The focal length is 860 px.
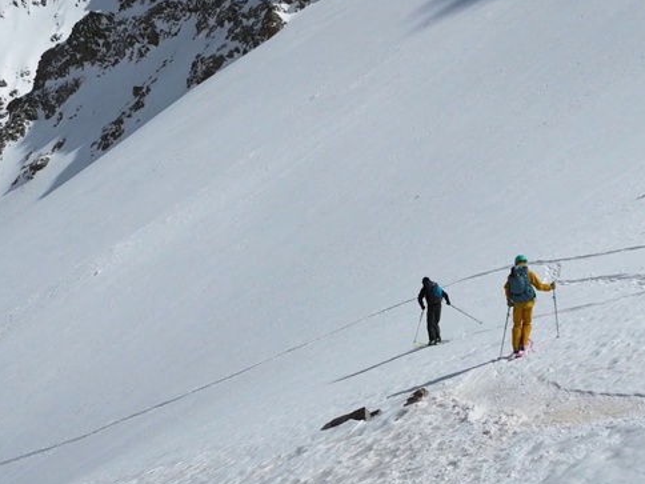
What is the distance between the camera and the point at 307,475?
10.9 metres

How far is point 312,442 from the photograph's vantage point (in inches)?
468

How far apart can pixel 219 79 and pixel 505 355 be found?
44.1 metres

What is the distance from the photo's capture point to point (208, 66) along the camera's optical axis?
69959mm

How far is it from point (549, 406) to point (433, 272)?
8.88 m

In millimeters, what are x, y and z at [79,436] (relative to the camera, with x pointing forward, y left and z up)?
(19229, 5466, -4371)

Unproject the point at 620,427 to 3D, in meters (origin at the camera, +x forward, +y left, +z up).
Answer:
(8.55, -2.96, -1.84)

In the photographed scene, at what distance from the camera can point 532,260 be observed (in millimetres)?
16810

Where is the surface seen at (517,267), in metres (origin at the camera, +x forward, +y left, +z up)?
(11.98, -2.73, -0.35)

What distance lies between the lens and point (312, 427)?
12.6 m

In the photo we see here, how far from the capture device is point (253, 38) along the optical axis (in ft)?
209

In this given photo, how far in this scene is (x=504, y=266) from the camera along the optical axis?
17.1 m

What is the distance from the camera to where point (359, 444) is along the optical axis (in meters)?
11.0

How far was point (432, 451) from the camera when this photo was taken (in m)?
9.98
